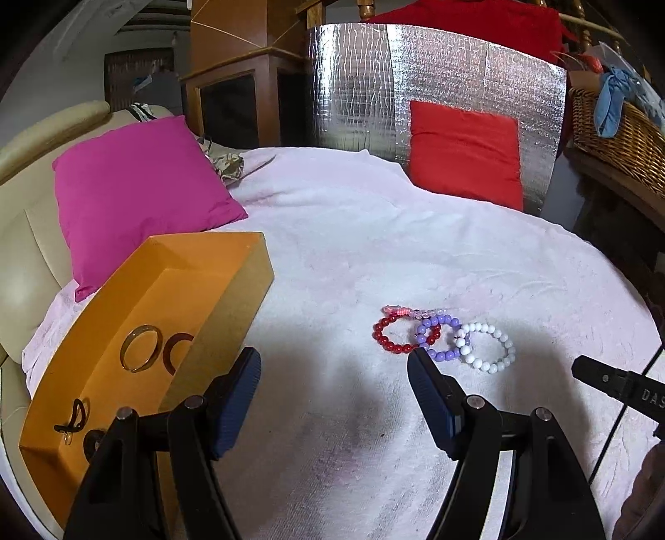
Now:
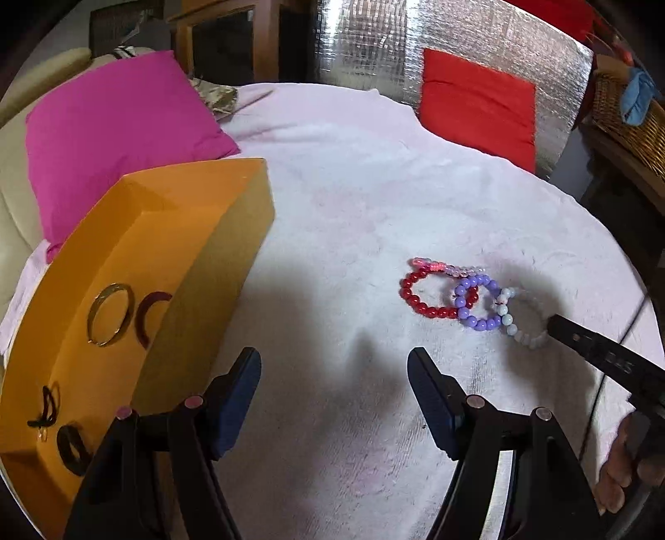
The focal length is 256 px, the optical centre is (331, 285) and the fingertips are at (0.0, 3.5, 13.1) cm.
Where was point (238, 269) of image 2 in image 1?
[244, 319]
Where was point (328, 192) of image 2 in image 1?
[318, 255]
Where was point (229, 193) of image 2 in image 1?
[236, 258]
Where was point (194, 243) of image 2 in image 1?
[210, 297]
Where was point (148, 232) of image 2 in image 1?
[171, 285]
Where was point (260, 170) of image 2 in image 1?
[260, 242]
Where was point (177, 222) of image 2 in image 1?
[195, 279]
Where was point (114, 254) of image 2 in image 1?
[143, 301]
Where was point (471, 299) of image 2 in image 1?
[434, 336]
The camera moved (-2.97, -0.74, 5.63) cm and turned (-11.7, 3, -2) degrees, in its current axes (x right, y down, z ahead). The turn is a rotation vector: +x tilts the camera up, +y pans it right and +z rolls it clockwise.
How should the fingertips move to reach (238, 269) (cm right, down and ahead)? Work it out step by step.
In image 1: (244, 319)
Lens distortion: small
Without the rotation = (244, 319) rotated by (11.7, -3, 2) degrees = (229, 263)
Shift in x = 229 − 238 = -9 px, too small to triangulate
Depth by eye ≈ 18.0 cm
Right of the camera ≈ -6.8 cm
Down from the camera ≈ -1.2 cm
Offset = (right, down, depth) − fingertips = (-6.8, -1.2, 18.0) − (0.0, 3.5, 13.1) = (-6.8, -4.7, 4.9) cm
Would the fingertips close on that exact spot? no
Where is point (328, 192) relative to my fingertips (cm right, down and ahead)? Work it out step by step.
In image 1: (318, 255)
Lens distortion: small
Without the rotation = (318, 255) rotated by (11.7, -3, 2) degrees = (306, 199)
Shift in x = 306 − 328 = -22 px
Pixels from centre = 306 − 331 = -25 px
Depth = (focal length × move right − pixels from centre × move ahead) / shift = (256 × (-2.97) − (-25) × 5.63) / (-22) = (-760.32 − (-140.75)) / (-22) = -619.57 / (-22) = 28.2 cm
Right of the camera ≈ -0.3 cm
Down from the camera ≈ -10.7 cm
Offset = (right, down, depth) − fingertips = (-0.3, -10.7, 28.2) − (0.0, 3.5, 13.1) = (-0.3, -14.2, 15.1) cm
Would the fingertips close on that exact spot? no
